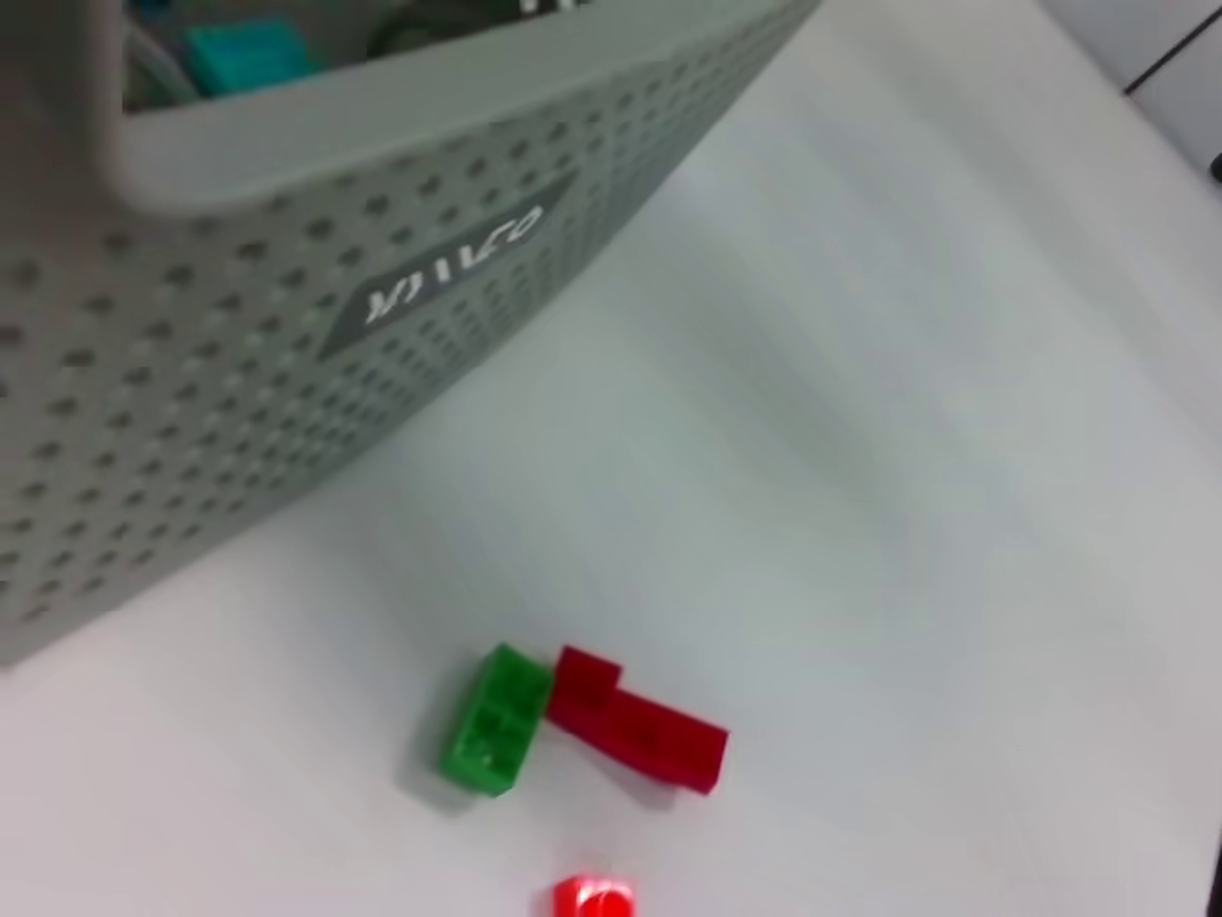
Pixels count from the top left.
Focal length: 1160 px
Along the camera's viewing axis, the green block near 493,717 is 26.4 centimeters out.
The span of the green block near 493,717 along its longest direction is 3.3 centimeters.
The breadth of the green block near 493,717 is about 1.8 centimeters.
